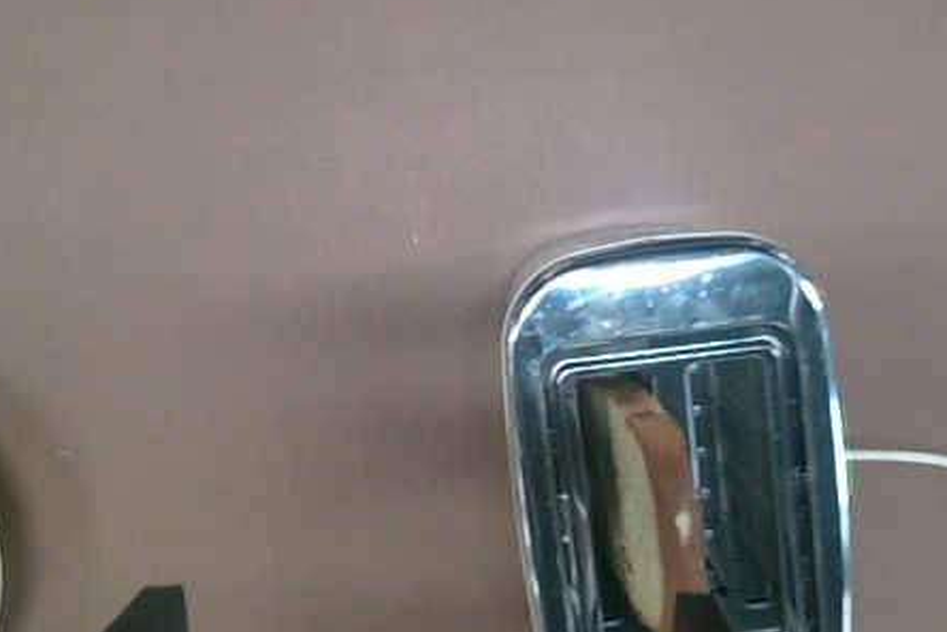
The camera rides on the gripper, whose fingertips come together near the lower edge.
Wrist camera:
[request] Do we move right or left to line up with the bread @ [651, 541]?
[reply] right
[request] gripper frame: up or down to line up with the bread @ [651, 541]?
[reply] Down.
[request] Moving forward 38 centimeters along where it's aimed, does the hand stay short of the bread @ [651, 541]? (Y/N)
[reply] N.
